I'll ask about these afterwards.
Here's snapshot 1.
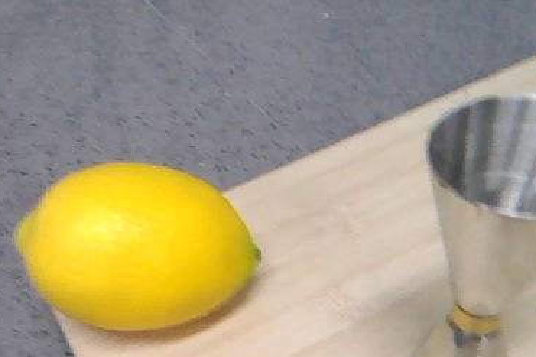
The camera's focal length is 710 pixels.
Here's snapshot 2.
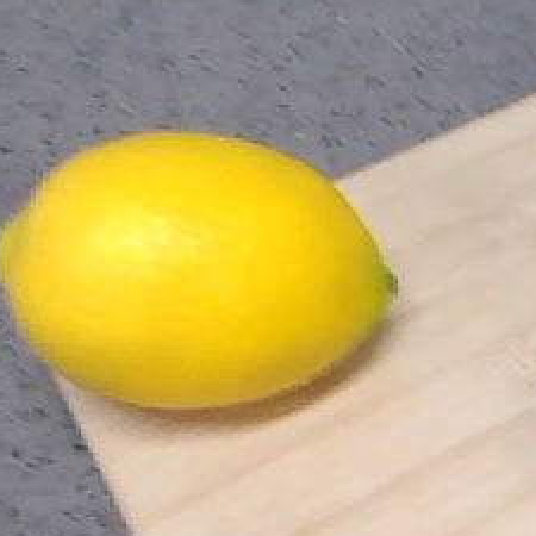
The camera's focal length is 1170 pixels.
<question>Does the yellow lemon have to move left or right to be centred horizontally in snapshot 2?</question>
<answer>right</answer>
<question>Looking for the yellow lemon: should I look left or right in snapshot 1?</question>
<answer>left</answer>
